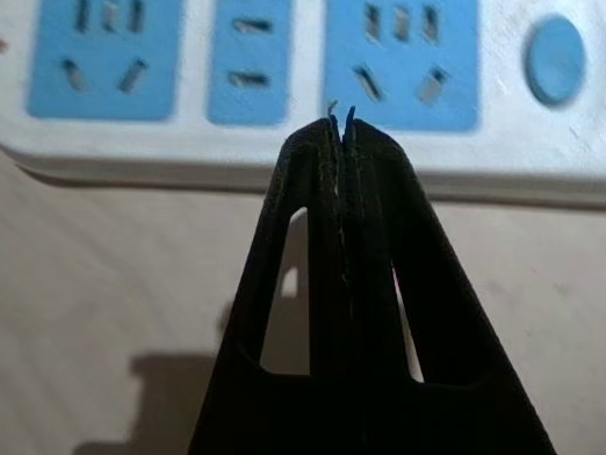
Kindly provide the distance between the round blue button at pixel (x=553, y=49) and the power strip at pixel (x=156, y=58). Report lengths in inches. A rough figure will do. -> 4
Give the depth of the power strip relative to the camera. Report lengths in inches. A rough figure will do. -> 7
